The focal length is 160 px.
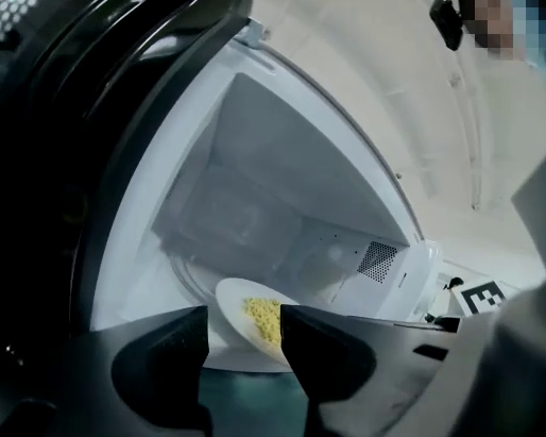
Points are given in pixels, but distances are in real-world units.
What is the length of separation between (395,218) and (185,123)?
0.211 metres

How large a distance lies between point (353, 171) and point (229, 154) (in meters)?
0.188

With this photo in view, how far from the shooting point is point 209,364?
9.9 centimetres

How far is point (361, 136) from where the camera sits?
123 millimetres

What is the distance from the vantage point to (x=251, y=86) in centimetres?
8.7

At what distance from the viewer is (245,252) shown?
0.385 m

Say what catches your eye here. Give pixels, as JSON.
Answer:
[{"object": "food", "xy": [262, 318]}, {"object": "plate", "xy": [241, 314]}]

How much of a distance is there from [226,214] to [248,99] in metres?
0.282

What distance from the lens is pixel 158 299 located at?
10.9 cm

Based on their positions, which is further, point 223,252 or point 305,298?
point 223,252

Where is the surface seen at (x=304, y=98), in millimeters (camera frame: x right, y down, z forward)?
(23, -81, 97)

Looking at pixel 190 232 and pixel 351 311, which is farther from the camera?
pixel 190 232

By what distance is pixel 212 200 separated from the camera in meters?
0.336

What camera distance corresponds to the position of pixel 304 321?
6.9 cm

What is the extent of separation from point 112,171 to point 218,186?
0.304 m

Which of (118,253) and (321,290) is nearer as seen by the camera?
(118,253)

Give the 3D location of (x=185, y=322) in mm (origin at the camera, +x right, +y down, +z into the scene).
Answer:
(-39, 48, 58)

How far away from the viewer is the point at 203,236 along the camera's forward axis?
1.100ft
